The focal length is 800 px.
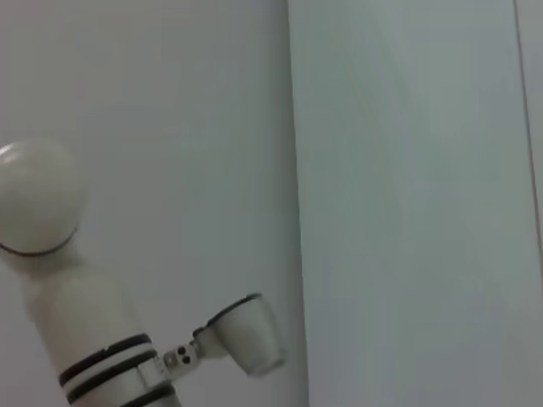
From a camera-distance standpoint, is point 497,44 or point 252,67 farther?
point 252,67

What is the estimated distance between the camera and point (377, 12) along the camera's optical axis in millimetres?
802

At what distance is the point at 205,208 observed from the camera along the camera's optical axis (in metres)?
0.963

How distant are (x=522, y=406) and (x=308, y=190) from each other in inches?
15.87

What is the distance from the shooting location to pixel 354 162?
82.8 cm

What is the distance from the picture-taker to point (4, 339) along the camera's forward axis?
2.822 feet

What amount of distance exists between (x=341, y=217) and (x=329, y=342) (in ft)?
0.442

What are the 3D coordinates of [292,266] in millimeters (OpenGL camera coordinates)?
(25, -77, -982)

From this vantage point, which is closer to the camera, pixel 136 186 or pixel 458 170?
pixel 458 170

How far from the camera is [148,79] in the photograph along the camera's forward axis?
0.964 m

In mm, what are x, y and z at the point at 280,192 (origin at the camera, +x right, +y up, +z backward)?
(11, 14, -995)

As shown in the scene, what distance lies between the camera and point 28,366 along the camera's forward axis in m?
0.865

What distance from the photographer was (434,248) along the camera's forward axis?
692mm

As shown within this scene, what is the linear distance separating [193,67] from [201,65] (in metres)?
0.010

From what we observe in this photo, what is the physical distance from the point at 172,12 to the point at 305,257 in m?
0.338

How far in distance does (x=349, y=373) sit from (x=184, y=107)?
1.230ft

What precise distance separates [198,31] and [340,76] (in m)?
0.218

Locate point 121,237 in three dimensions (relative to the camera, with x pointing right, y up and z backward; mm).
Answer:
(-167, -38, -924)

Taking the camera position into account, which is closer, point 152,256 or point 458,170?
point 458,170

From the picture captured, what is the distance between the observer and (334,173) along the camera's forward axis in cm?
86.6

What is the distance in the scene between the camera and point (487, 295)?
62.5 centimetres
